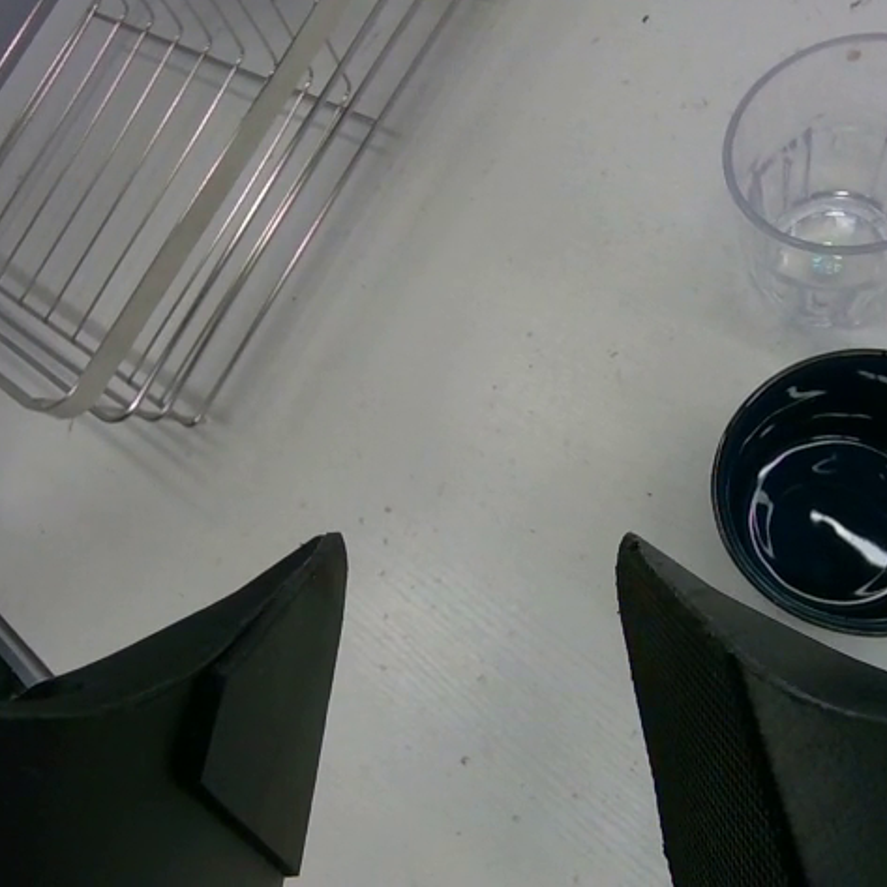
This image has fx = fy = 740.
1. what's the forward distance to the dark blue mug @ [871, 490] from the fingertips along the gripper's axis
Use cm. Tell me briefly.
Approx. 9.1 centimeters.
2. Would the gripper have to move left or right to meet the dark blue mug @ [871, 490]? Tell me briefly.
Confirmed: right.
